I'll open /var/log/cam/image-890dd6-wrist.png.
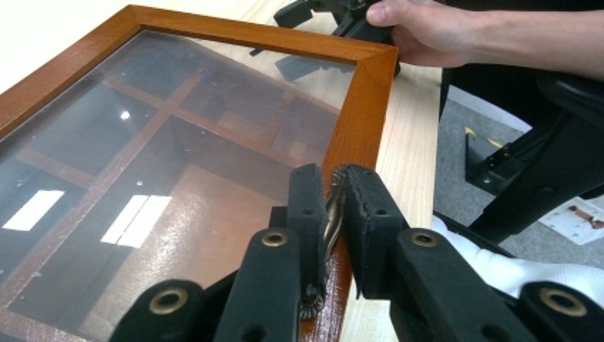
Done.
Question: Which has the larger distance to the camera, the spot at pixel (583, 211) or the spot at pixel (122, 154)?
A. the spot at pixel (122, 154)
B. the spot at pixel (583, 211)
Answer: B.

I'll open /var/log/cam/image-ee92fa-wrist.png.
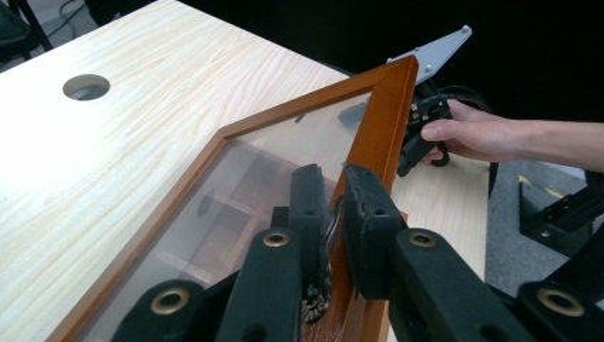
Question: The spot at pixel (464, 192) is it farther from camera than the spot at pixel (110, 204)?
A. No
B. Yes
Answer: B.

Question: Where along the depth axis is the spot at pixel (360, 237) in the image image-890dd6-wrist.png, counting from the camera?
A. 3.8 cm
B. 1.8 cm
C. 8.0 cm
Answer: C.

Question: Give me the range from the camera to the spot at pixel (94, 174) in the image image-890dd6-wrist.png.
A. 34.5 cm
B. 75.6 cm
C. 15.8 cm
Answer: C.

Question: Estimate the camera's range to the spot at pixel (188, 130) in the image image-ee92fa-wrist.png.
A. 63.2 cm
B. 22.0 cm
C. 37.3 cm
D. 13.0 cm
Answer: C.

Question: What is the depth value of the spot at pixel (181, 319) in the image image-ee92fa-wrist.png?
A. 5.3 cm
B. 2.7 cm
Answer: A.

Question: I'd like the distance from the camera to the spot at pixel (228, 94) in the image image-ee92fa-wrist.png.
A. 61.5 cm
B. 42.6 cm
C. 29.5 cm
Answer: B.

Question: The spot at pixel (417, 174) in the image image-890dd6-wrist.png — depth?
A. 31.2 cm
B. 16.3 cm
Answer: A.

